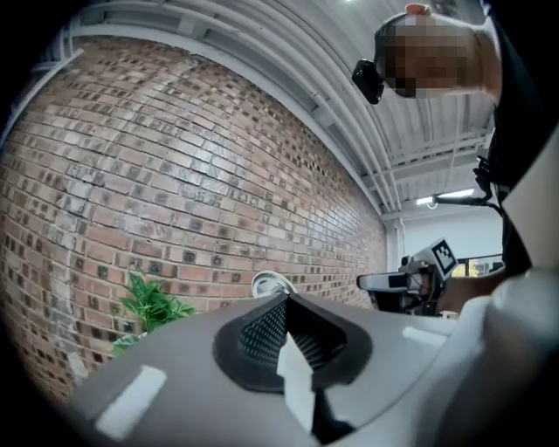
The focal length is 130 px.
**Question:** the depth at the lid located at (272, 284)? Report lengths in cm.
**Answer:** 28.6cm.

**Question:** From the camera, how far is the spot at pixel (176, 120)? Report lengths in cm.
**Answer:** 40.7cm.

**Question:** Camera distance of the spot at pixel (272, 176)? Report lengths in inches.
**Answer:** 28.6in.

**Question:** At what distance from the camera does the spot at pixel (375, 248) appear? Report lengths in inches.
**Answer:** 79.5in.

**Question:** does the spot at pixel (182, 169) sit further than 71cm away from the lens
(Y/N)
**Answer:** N.

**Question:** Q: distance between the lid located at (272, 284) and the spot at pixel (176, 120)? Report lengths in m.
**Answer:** 0.770m.

